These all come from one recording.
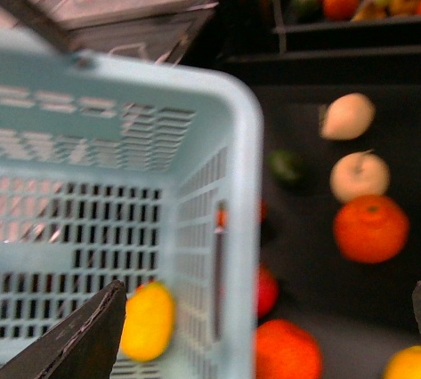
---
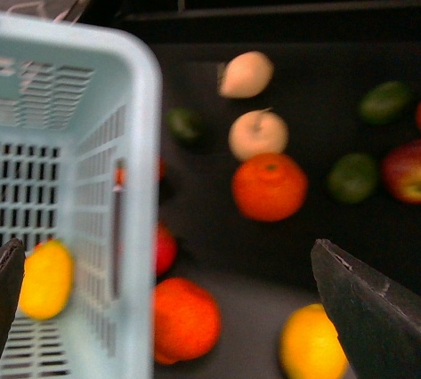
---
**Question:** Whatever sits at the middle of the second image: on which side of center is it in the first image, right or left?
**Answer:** Right.

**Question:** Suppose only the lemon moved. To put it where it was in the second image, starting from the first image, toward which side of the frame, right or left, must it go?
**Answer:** Left.

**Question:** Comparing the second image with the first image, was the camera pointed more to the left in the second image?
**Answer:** No.

